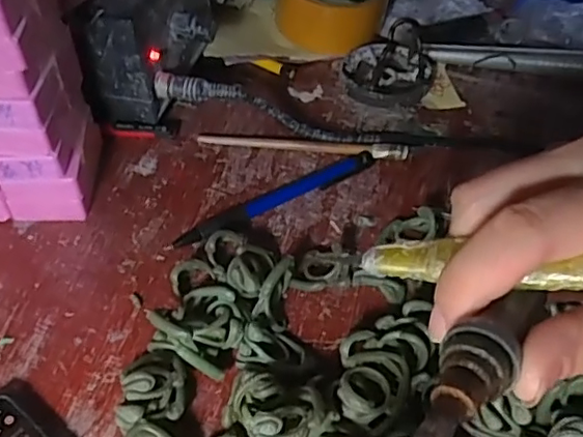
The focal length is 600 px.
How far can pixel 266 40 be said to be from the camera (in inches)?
18.91

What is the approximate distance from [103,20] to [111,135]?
8.2 cm

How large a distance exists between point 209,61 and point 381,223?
186mm

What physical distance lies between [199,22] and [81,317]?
0.21m

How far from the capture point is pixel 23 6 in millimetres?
265

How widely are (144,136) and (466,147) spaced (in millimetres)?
221

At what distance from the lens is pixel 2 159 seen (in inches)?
12.38

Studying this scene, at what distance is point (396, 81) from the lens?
1.487 feet

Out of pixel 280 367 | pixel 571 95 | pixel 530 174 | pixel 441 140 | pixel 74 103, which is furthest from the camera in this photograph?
pixel 571 95

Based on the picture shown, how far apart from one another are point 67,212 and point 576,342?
27.8cm

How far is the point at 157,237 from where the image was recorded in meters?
0.35

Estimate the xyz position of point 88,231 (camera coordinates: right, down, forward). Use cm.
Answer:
(-12.1, 0.8, 35.3)

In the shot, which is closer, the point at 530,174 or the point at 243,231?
the point at 530,174

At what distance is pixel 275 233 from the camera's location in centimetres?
36.0

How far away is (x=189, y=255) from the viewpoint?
0.35 m

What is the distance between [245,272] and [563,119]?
10.92 inches

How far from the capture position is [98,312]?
318mm

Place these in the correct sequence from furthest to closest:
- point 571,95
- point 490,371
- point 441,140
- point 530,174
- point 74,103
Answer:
point 571,95, point 441,140, point 74,103, point 530,174, point 490,371

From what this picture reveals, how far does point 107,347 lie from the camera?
1.003ft

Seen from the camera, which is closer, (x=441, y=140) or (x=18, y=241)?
(x=18, y=241)

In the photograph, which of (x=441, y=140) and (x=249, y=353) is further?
(x=441, y=140)

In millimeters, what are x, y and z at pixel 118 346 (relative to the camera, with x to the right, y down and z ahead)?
(-89, 66, 306)

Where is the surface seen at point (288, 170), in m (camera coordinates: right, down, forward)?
(-0.002, -0.032, 0.394)
